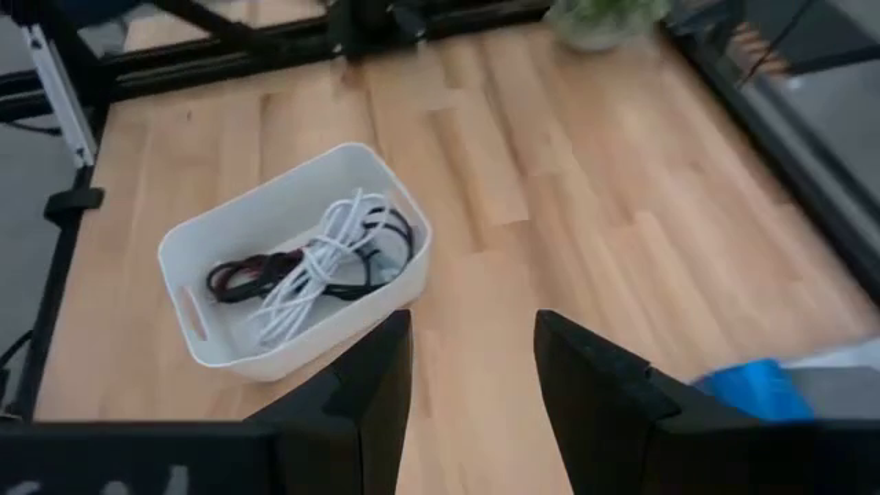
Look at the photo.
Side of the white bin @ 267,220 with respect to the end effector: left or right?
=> left
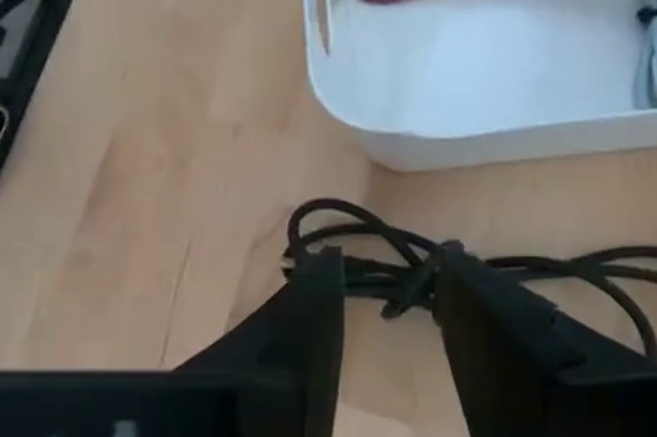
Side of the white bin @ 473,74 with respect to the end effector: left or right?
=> right
